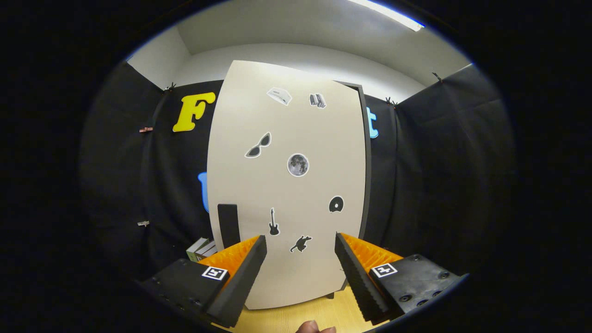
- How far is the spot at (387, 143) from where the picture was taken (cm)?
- About 112.1 centimetres.
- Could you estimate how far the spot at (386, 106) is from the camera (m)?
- Roughly 1.154 metres.
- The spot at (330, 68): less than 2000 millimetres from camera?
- Yep.
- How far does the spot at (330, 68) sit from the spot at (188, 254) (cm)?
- Straight line: 184.2 centimetres.
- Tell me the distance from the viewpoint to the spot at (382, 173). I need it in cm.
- Roughly 110.3 centimetres.
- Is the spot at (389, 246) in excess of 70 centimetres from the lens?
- Yep.
